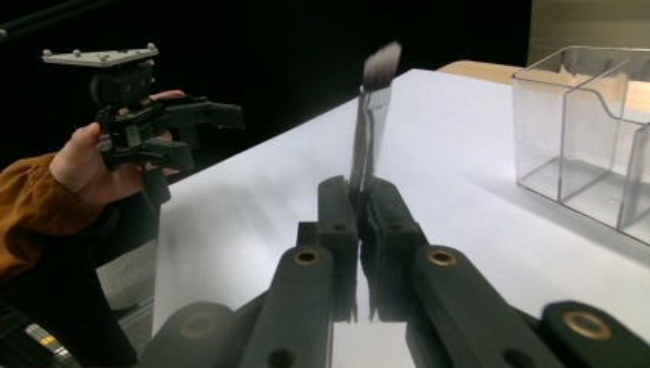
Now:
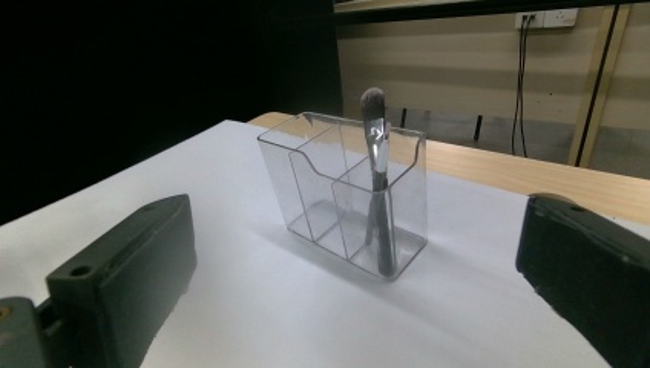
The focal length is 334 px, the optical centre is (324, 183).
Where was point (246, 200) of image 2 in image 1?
[456, 150]
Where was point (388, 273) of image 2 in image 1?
out of view
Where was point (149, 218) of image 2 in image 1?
on the gripper
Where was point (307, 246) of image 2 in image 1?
[548, 205]
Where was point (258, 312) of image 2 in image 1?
[498, 266]
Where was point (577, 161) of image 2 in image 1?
out of view
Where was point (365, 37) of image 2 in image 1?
out of view
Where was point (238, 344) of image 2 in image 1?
hidden
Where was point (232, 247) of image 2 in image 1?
[451, 197]
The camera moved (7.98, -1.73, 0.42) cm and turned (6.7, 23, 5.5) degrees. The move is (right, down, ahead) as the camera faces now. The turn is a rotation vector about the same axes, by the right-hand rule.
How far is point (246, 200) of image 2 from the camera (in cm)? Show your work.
Match in image 1: (456, 150)
Lens distortion: small
Corrected for the turn = (456, 150) rotated by (-6.7, -23, -5.5) degrees = (314, 185)
Shift in x = 314 − 246 = 68 px
Pixels from centre = 314 − 324 = -10 px
Depth = (focal length × move right − pixels from centre × move ahead) ÷ shift = (334 × 7.98 − (-10) × 0.42) ÷ 68 = (2665.32 − (-4.2)) ÷ 68 = 2669.52 ÷ 68 = 39.3 cm
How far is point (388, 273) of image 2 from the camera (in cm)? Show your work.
Match in image 1: out of view, so can't triangulate
Estimated depth ≈ 25.0 cm
